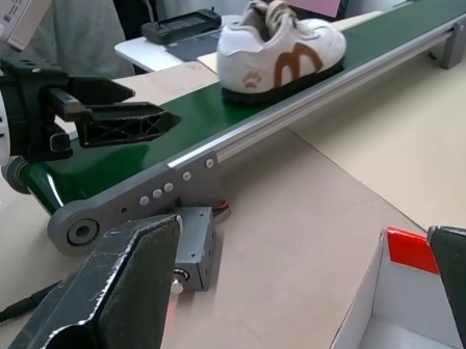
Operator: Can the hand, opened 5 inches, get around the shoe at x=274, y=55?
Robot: Yes
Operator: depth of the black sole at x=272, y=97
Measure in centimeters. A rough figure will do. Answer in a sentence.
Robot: The estimated depth of the black sole at x=272, y=97 from the camera is 38 centimeters.
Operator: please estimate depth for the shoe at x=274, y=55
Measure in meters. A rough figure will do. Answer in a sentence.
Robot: The z-distance from the camera to the shoe at x=274, y=55 is 0.36 meters.
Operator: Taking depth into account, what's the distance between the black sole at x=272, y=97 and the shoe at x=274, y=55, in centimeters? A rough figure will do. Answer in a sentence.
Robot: As the crow flies, the black sole at x=272, y=97 to the shoe at x=274, y=55 is 4 centimeters.
